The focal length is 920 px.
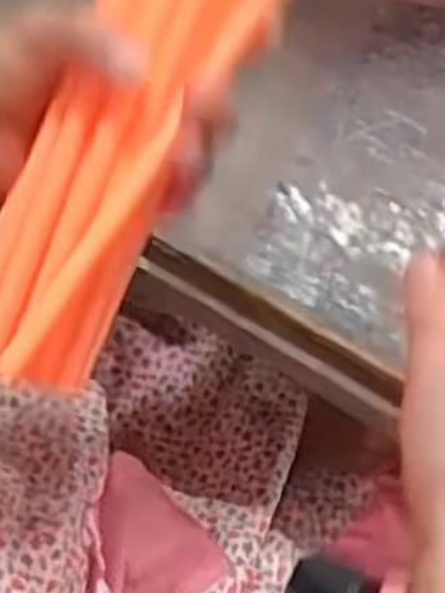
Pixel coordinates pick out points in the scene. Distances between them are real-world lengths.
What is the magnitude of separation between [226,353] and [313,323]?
6.99 inches

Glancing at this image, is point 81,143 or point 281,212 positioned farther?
point 281,212

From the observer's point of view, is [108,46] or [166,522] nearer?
[108,46]

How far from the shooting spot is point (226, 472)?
567mm

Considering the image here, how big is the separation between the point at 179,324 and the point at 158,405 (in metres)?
0.057

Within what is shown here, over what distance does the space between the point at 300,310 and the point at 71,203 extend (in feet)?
0.471

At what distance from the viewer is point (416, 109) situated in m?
0.515

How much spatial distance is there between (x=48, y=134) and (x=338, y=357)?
181 millimetres

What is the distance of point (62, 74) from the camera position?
35.8 centimetres

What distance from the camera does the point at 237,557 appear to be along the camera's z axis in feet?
1.675

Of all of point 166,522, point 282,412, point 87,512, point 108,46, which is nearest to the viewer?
point 108,46

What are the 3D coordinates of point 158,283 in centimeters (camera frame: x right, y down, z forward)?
(-3.4, -0.6, 49.8)

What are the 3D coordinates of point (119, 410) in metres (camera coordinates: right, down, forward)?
(-0.066, 0.074, 0.593)

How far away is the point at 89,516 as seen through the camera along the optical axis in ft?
1.541

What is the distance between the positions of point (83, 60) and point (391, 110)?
216mm

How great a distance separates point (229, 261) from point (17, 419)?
0.487 feet

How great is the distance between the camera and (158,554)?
1.699 ft

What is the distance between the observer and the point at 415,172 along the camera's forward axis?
504 mm

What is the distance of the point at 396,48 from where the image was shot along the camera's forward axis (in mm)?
528

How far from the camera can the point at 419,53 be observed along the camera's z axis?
1.723 feet

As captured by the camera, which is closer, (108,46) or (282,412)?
(108,46)

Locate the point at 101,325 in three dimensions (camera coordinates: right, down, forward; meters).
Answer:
(-0.052, 0.013, 0.400)

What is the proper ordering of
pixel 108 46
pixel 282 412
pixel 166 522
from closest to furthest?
pixel 108 46, pixel 166 522, pixel 282 412
